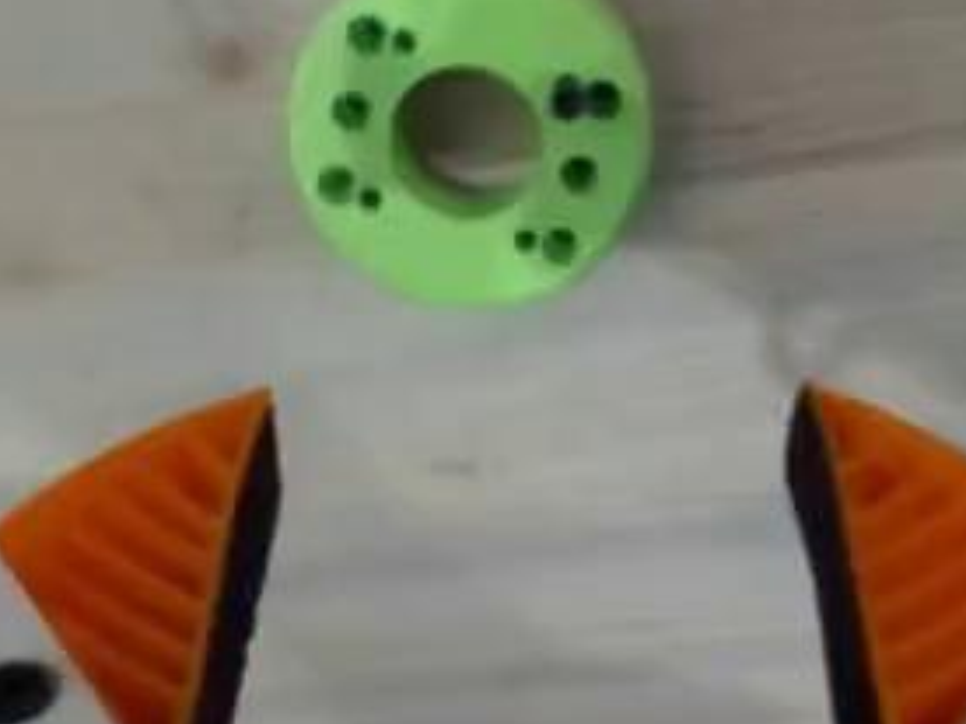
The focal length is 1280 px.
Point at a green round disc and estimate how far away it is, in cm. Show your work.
Position in the image: (474, 5)
Opposite edges: (288, 122), (649, 122)
Apparent span = 649 - 288 = 361 px
Physical span ~ 8.7 cm
Distance from the camera = focal length * physical span / apparent span = 1280 * 8.7 / 361 = 30.8 cm
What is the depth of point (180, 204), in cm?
34.6
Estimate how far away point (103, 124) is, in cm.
33.8
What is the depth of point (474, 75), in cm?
31.7
